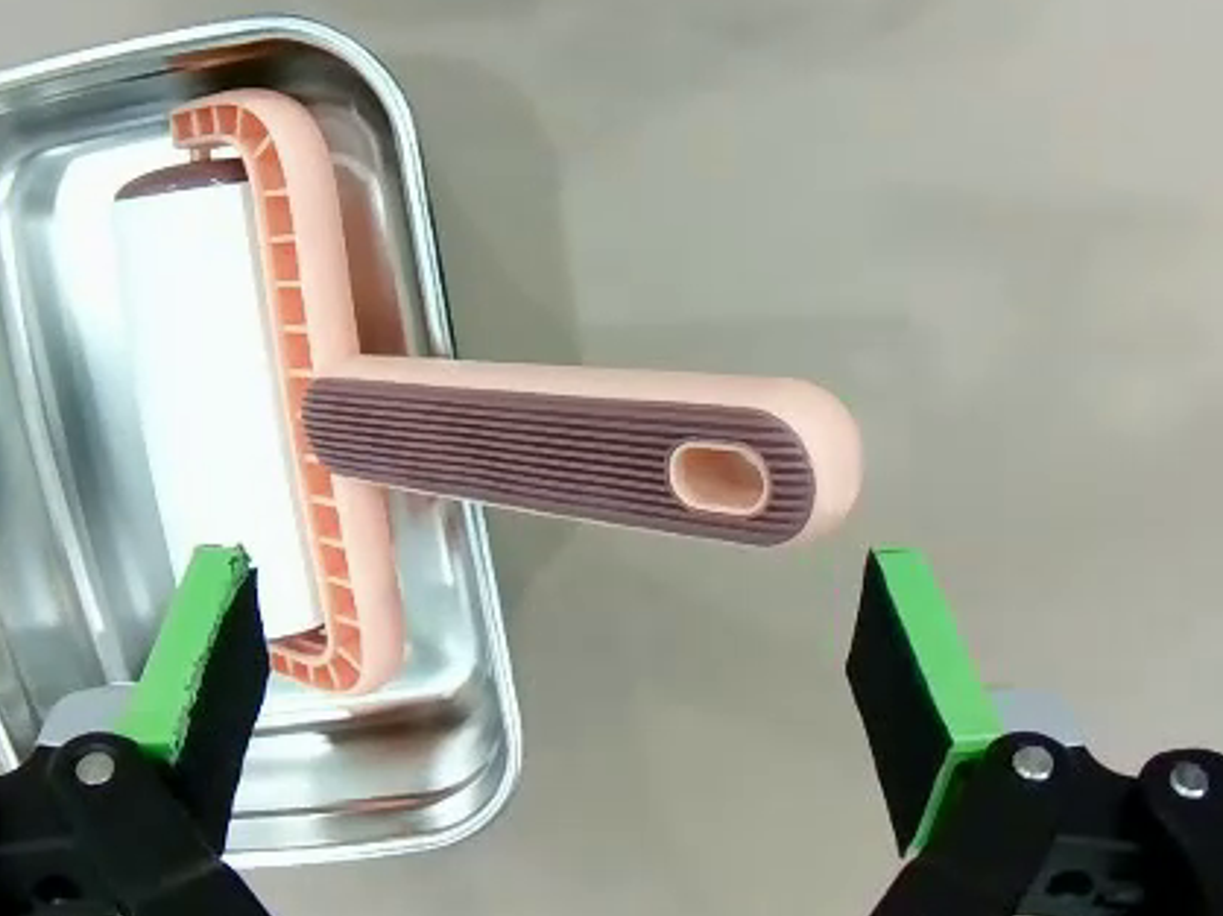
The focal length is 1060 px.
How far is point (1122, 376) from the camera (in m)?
0.274
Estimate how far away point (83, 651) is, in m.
0.252
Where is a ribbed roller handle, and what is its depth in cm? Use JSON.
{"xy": [583, 458], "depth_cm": 16.2}
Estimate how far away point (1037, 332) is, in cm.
27.0
